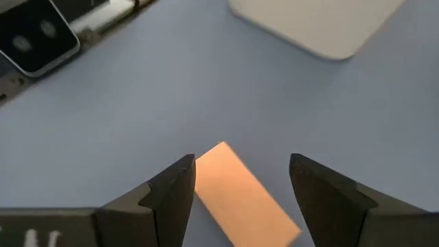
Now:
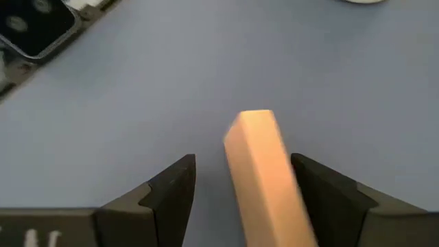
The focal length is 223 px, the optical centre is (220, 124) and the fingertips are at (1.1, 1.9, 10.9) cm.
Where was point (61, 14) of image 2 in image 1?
[64, 37]
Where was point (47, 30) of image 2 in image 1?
[49, 50]
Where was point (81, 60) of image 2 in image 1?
[77, 79]
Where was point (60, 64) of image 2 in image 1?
[56, 80]
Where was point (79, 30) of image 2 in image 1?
[78, 52]
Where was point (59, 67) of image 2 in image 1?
[55, 83]
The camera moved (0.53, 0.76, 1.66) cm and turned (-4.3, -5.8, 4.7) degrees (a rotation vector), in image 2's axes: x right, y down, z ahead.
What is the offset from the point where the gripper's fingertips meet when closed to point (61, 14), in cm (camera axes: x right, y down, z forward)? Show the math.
Same point in image 1: (64, 37)
Lens distortion: small
Without the rotation = (64, 37) rotated by (4.3, 5.8, -4.7) degrees = (85, 35)
Shift in x = 85 - 61 = 24 px
Pixels from centre = 85 - 220 = -135 px
Depth = (focal length * move right - pixels from centre * move ahead) / shift = (223 * 0.53 - (-135) * 1.66) / 24 = (118.19 - (-224.1)) / 24 = 342.29 / 24 = 14.3 cm
Right of the camera: about -10.4 cm
Down from the camera: about -7.2 cm
From the fingertips = (right, down, depth) - fingertips = (-10.4, -7.2, 14.3) - (1.1, 1.9, 10.9) = (-11.5, -9.1, 3.4) cm
Is that point where the fingertips would close? no
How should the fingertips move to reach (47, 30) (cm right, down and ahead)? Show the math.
Same point in image 1: (49, 50)
Lens distortion: small
Without the rotation = (49, 50) rotated by (4.3, 5.8, -4.7) degrees = (73, 50)
Shift in x = 73 - 47 = 26 px
Pixels from centre = 73 - 220 = -147 px
Depth = (focal length * move right - pixels from centre * move ahead) / shift = (223 * 0.53 - (-147) * 1.66) / 26 = (118.19 - (-244.02)) / 26 = 362.21 / 26 = 13.9 cm
Right of the camera: about -11.0 cm
Down from the camera: about -6.0 cm
From the fingertips = (right, down, depth) - fingertips = (-11.0, -6.0, 13.9) - (1.1, 1.9, 10.9) = (-12.1, -7.9, 3.0) cm
Is that point where the fingertips would close? no
